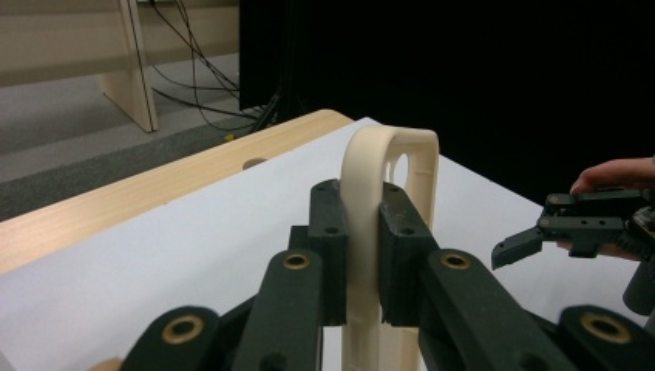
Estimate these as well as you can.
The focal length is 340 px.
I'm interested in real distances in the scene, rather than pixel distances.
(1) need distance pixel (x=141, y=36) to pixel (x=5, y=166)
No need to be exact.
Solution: 0.8 m.
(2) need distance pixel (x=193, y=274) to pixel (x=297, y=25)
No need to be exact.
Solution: 1.2 m.
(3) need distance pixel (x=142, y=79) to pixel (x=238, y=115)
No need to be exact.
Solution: 0.5 m.
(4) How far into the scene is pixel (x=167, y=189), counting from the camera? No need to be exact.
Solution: 0.4 m.
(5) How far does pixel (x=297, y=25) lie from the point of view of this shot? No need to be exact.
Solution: 1.3 m.
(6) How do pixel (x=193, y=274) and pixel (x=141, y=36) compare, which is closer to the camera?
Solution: Pixel (x=193, y=274).
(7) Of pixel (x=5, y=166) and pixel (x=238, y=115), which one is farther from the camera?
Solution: Pixel (x=238, y=115).
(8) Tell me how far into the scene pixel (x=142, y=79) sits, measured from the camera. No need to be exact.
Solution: 1.5 m.
